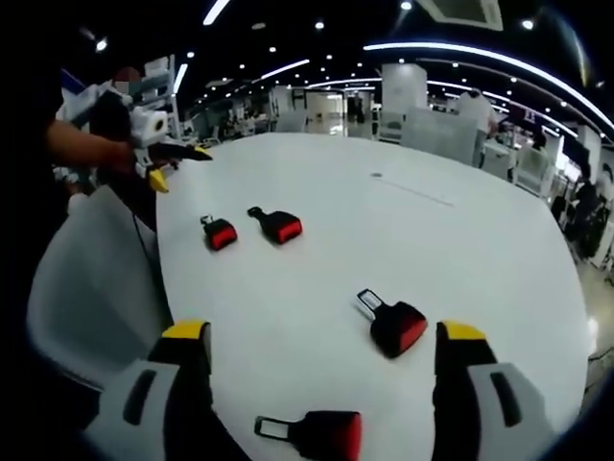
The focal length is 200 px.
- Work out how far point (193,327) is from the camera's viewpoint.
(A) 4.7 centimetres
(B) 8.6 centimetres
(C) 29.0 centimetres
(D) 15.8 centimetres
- (B) 8.6 centimetres
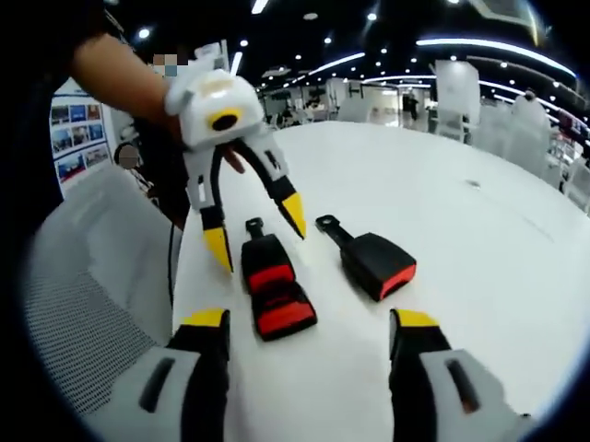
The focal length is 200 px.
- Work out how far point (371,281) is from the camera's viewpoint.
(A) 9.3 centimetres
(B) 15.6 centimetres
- (B) 15.6 centimetres
